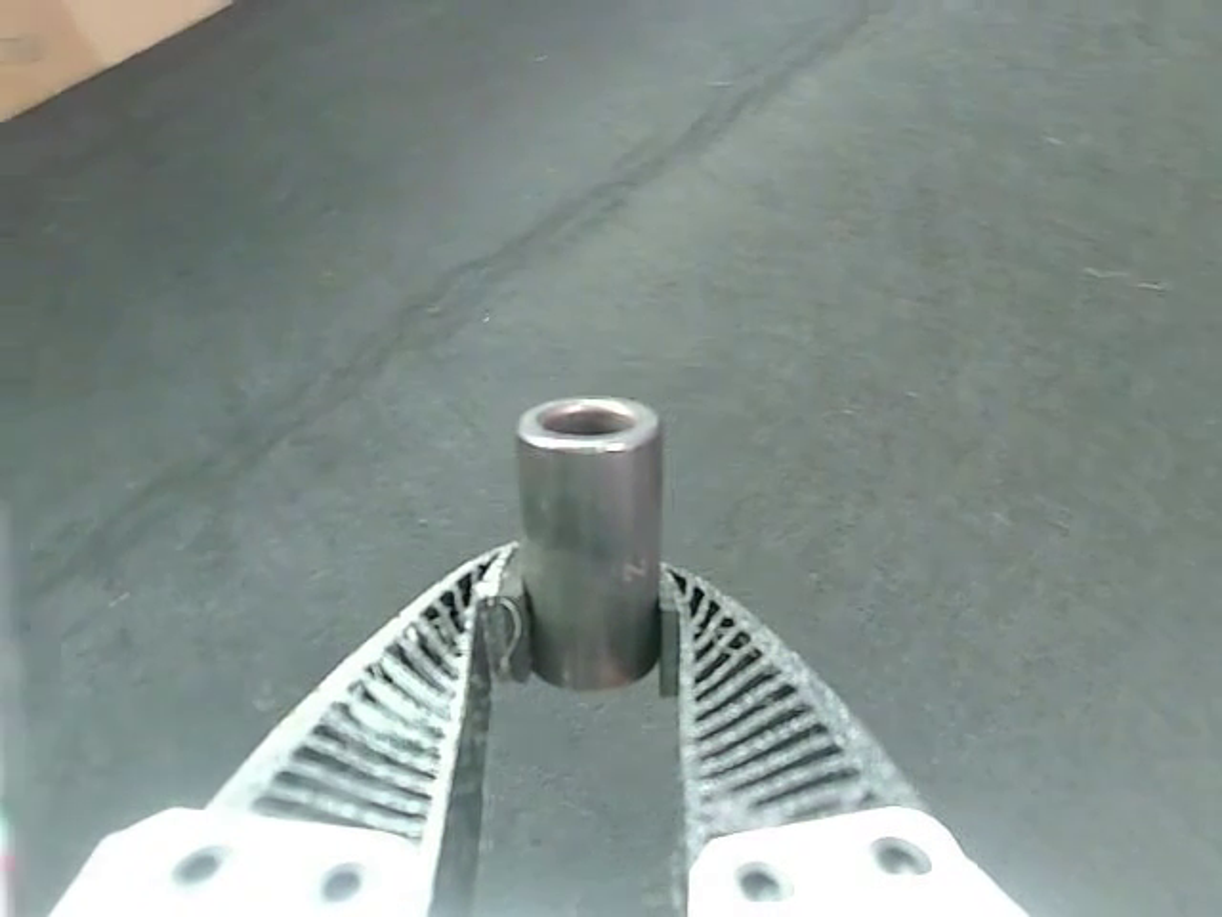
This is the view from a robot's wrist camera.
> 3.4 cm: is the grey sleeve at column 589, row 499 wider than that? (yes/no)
No.
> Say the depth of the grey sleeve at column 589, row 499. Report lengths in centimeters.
11.2 cm.
